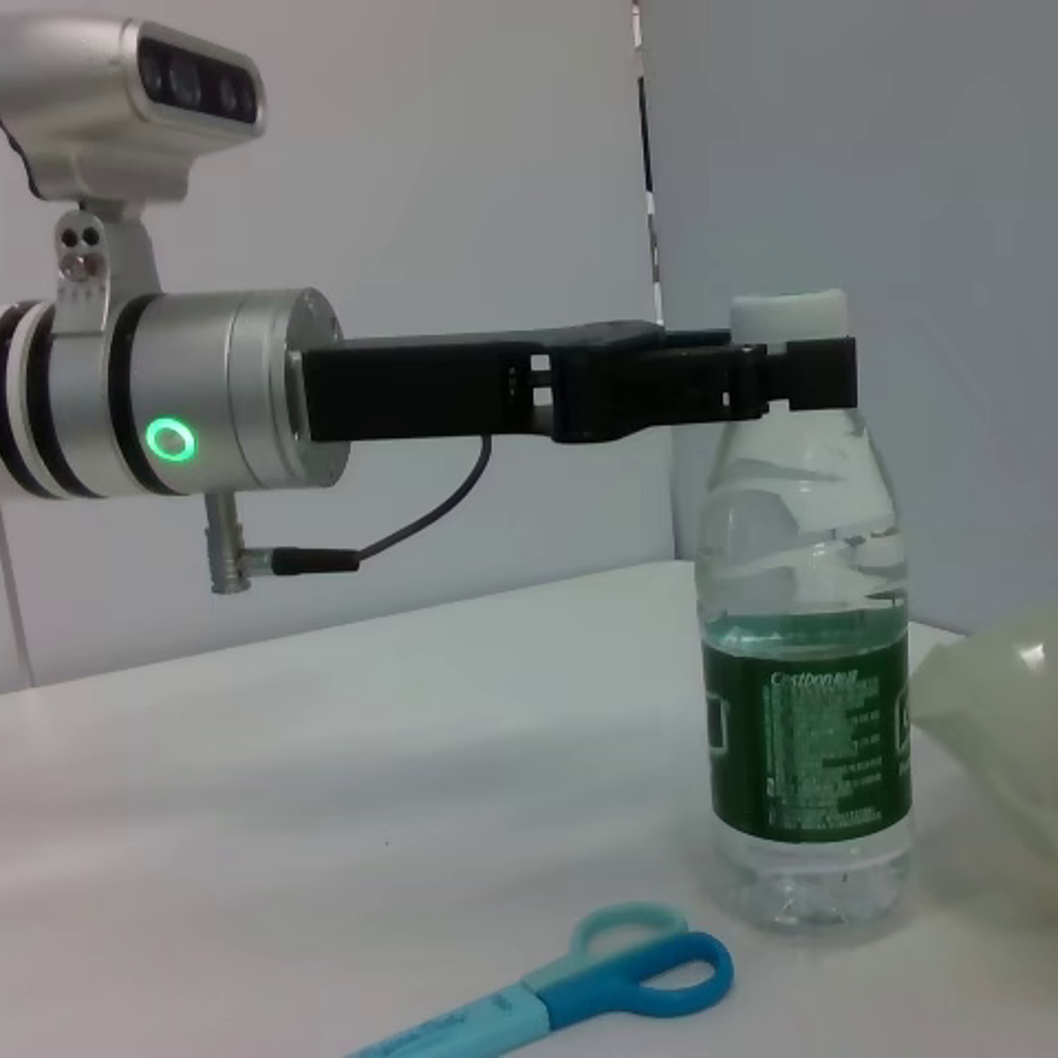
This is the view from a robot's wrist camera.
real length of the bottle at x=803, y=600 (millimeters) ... 145
